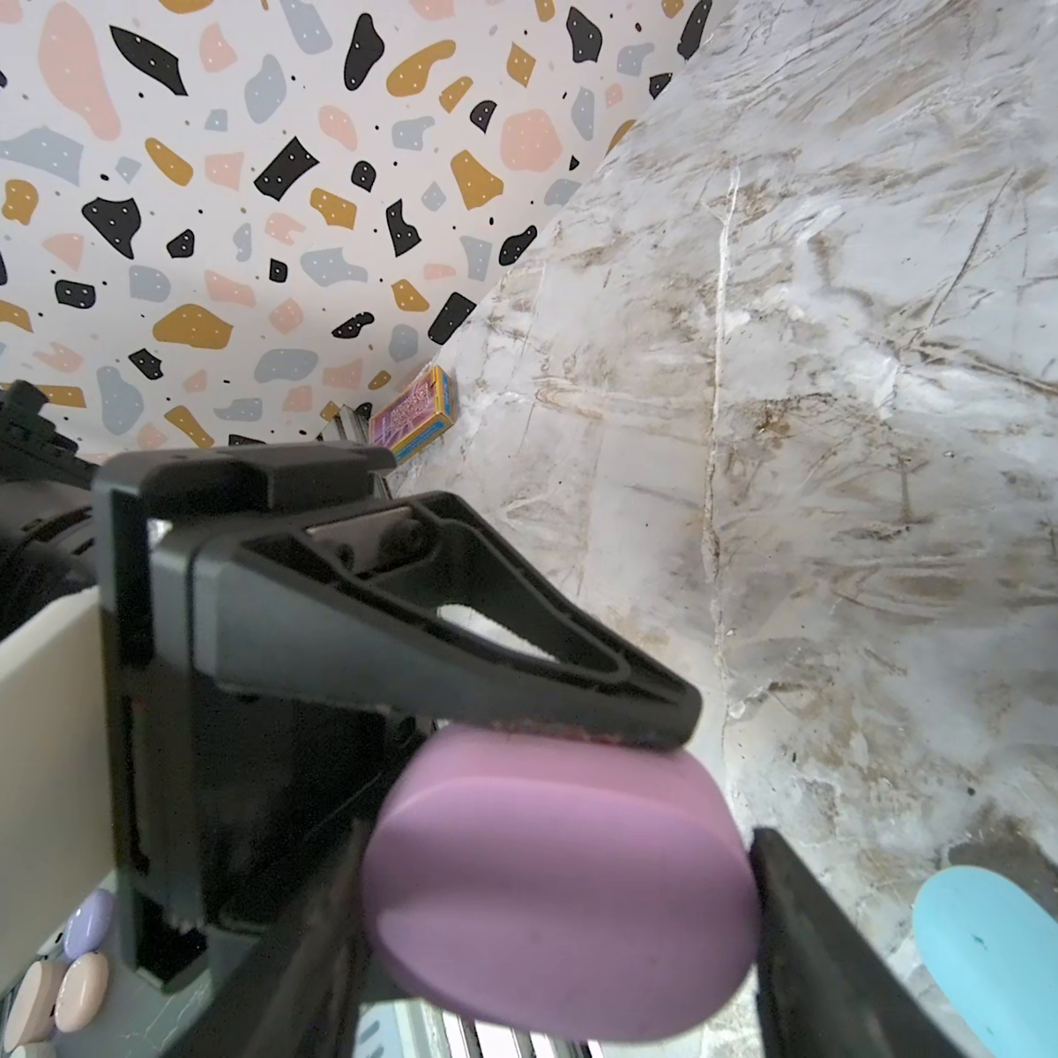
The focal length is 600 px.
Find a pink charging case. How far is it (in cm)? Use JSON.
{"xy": [558, 883], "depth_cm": 8.3}
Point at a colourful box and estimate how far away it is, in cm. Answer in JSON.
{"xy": [417, 416], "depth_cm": 51.9}
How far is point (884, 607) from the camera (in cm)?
26.4
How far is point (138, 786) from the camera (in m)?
0.108
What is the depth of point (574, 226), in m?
0.526
